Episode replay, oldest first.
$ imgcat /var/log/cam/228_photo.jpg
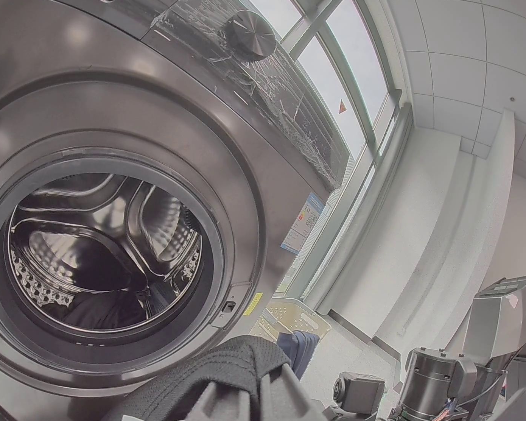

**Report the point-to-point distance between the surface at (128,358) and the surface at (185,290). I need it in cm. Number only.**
15.7

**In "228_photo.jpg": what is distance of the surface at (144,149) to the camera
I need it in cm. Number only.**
17.0

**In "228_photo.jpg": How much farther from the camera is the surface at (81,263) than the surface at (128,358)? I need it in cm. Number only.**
14.8

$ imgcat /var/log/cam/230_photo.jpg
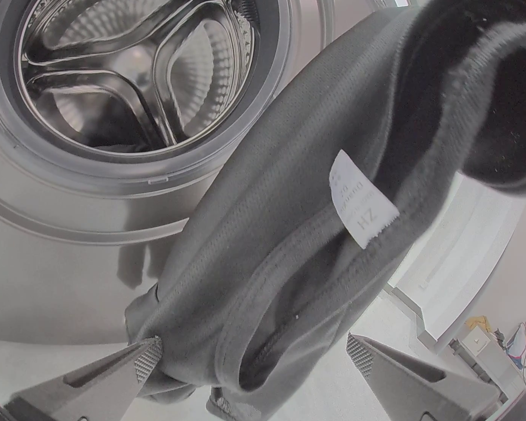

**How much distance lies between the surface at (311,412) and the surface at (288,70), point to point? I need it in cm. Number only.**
63.6

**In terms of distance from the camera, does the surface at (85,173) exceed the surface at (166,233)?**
Nope.

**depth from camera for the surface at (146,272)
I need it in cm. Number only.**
23.5

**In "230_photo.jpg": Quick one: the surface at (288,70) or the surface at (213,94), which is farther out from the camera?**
surface at (213,94)

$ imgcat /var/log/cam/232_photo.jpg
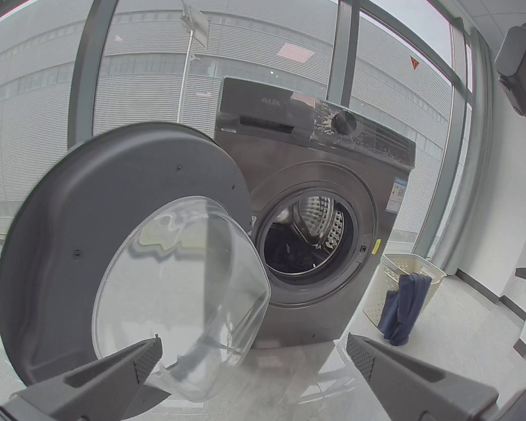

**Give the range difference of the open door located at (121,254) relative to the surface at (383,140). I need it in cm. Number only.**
-34.3

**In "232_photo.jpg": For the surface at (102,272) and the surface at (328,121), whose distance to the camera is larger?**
surface at (328,121)

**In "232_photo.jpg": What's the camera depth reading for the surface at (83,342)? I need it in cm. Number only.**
10.3

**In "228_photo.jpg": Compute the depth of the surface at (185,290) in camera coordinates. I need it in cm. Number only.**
32.9

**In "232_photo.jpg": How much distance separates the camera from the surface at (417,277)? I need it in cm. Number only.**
67.8

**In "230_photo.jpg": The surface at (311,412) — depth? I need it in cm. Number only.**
29.5

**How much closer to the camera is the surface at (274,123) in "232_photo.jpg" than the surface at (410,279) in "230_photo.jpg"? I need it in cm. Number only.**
149.0

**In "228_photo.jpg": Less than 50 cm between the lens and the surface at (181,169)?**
Yep.

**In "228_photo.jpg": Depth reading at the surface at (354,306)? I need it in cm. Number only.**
197.7

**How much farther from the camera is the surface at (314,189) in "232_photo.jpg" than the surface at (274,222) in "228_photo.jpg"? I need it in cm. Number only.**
18.8

